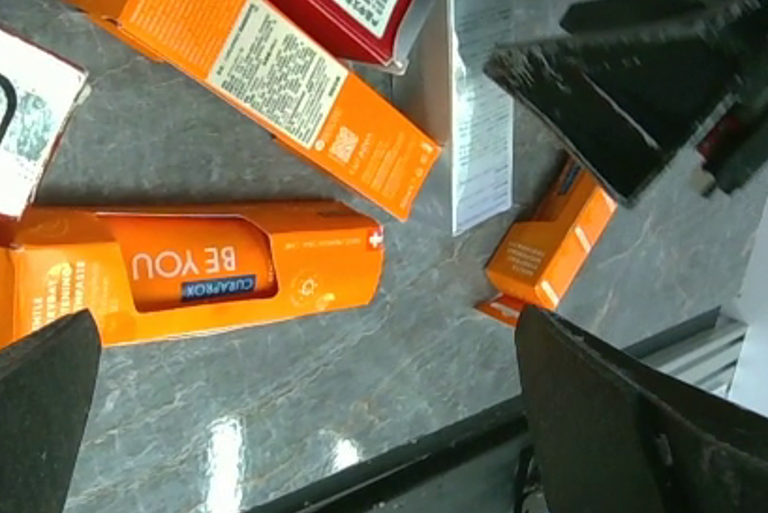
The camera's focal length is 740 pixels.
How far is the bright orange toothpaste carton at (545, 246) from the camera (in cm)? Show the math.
Real span ≈ 4.7 cm
Edges: (511, 225), (581, 268)
Apparent span = √((581 − 511)² + (268 − 225)²) = 82 px
Depth = focal length × real span ÷ apparent span = 740 × 4.7 ÷ 82 = 42.4 cm
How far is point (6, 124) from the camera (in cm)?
20.0
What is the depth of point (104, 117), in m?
0.260
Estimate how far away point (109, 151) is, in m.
0.265
